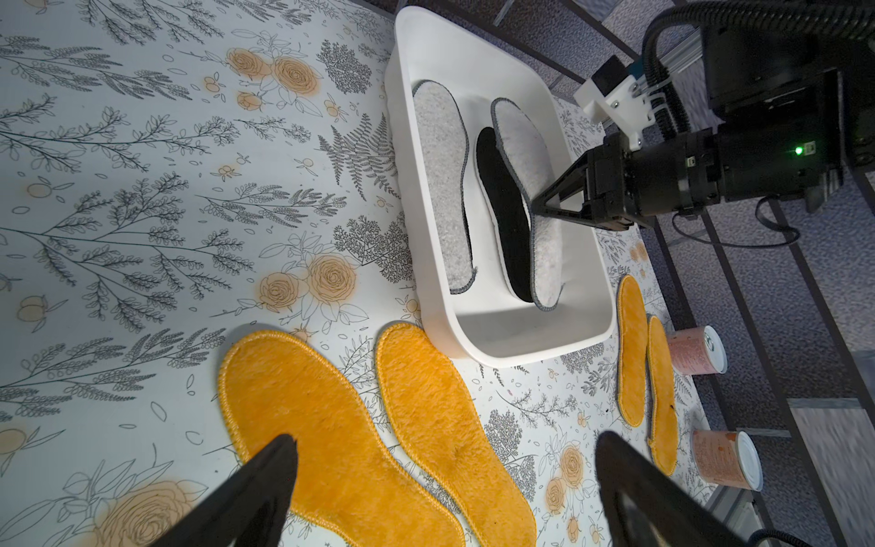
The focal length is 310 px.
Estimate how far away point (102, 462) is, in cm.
16.6
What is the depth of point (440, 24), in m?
0.332
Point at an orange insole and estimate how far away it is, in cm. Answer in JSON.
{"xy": [426, 395], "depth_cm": 27.7}
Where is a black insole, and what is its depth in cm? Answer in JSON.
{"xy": [502, 192], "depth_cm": 39.1}
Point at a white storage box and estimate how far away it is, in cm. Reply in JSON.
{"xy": [481, 325], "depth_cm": 33.4}
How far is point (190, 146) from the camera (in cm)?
23.3
